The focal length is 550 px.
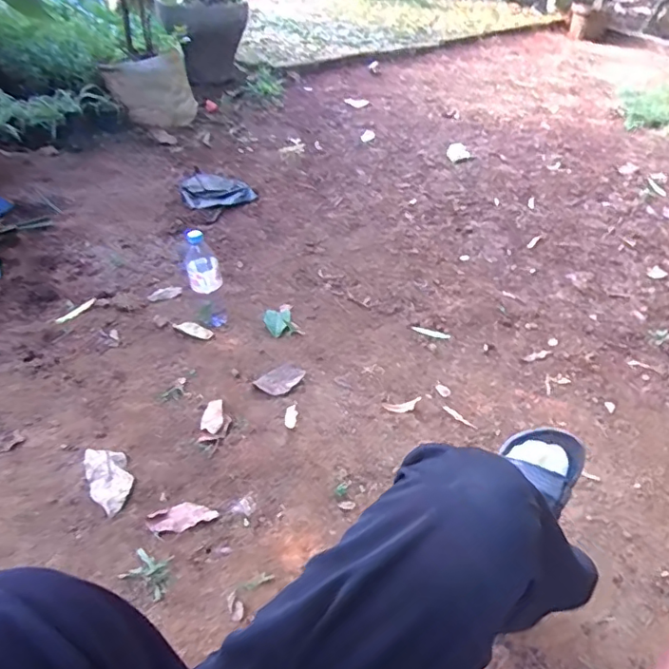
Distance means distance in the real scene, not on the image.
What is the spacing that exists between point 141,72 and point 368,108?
0.920 metres

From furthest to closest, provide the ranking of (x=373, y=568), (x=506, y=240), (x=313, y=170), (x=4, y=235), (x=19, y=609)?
1. (x=313, y=170)
2. (x=506, y=240)
3. (x=4, y=235)
4. (x=373, y=568)
5. (x=19, y=609)

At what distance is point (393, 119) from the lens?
2263 mm

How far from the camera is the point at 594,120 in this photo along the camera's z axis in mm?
2316

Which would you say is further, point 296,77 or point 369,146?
point 296,77

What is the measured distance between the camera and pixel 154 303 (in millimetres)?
1307

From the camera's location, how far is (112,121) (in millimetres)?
1880

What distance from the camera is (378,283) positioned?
4.575 feet

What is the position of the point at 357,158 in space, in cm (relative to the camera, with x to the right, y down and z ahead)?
(8.4, -63.7, 199.0)

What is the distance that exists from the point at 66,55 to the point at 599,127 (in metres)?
2.032

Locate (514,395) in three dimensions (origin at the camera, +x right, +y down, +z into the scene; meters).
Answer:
(0.368, 0.125, 1.123)

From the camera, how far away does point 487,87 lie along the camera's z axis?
258.4 centimetres

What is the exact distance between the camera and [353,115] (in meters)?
2.264

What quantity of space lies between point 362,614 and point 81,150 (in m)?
1.861

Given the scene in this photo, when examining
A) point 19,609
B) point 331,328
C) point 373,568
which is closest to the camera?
point 19,609

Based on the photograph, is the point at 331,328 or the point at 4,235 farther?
the point at 4,235

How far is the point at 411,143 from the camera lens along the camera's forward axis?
2.074 m

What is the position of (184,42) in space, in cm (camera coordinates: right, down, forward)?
(-51.4, -100.4, 189.1)

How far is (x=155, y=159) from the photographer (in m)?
1.838

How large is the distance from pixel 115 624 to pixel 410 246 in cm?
138.2

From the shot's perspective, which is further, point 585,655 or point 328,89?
point 328,89

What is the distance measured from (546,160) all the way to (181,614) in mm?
1911

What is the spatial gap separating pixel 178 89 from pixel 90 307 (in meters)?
1.082
